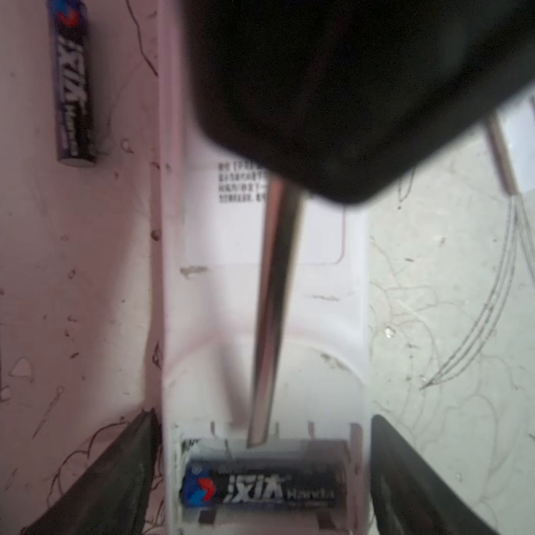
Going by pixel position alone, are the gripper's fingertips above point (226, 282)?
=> No.
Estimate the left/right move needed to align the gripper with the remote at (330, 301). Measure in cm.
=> About 1.9 centimeters right.
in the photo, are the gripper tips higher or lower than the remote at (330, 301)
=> The gripper tips are lower in the photo.
